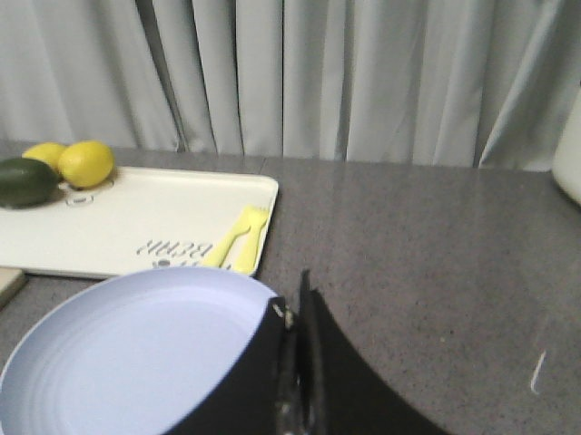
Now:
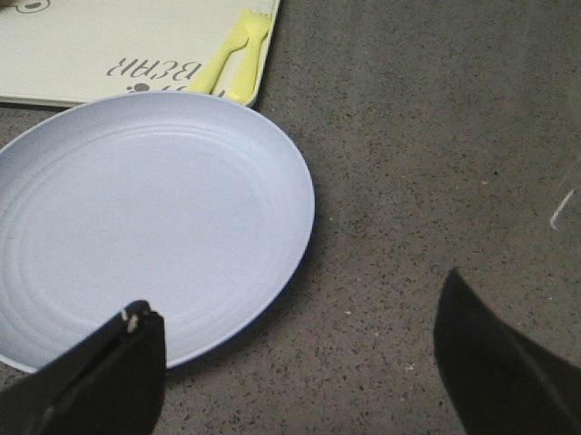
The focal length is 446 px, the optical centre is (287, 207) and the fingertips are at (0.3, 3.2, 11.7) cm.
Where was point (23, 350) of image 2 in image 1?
out of view
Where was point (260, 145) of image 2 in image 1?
[258, 306]
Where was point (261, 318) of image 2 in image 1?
out of view
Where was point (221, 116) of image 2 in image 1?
[227, 284]
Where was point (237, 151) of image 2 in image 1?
[239, 312]
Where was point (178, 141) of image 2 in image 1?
[191, 305]
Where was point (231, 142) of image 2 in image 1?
[234, 305]
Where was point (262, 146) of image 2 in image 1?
[261, 308]
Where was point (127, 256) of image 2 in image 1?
[145, 399]
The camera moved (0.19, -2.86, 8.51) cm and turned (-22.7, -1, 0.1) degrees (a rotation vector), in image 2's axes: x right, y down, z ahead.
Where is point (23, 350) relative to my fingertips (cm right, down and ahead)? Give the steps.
Match in image 1: out of view, so can't triangulate
Depth by eye: about 24.4 cm
Right of the camera = (x - centre x) * depth / focal length = (23 - 287) * 24.4 / 446 = -14.4 cm
Down from the camera = (y - centre y) * depth / focal length = (350 - 207) * 24.4 / 446 = 7.8 cm
From the fingertips = (right, down, depth) - fingertips = (-14.4, 7.8, 24.4) - (0.3, 3.2, 11.7) = (-14.7, 4.6, 12.7) cm
Between the fingers? no
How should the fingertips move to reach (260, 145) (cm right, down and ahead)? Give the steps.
Match in image 1: (258, 306)
Lens distortion: small
With the camera's turn undone = (258, 306) rotated by (22.7, 1, -0.1) degrees = (266, 127)
Parallax in y = 127 - 145 = -18 px
Pixels from centre = 127 - 207 = -80 px
Depth = (focal length * move down - pixels from centre * move ahead) / parallax = (446 * (-2.86) - (-80) * 8.51) / (-18) = (-1275.56 - (-680.8)) / (-18) = -594.76 / (-18) = 33.0 cm
Right of the camera = (x - centre x) * depth / focal length = (260 - 287) * 33.0 / 446 = -2.0 cm
Down from the camera = (y - centre y) * depth / focal length = (145 - 207) * 33.0 / 446 = -4.6 cm
From the fingertips = (right, down, depth) - fingertips = (-2.0, -4.6, 33.0) - (0.3, 3.2, 11.7) = (-2.3, -7.8, 21.3) cm
Between the fingers? no
